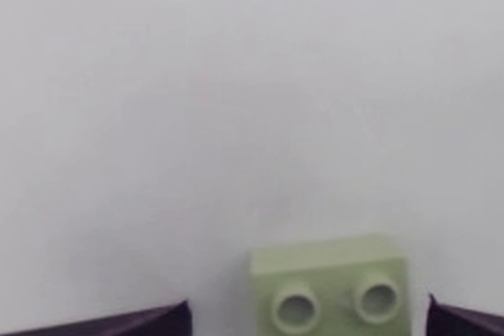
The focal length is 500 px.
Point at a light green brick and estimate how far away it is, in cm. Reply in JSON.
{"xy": [332, 323], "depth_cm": 9.3}
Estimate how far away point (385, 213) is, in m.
0.12
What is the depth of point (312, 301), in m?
0.09
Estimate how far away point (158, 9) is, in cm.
10.5
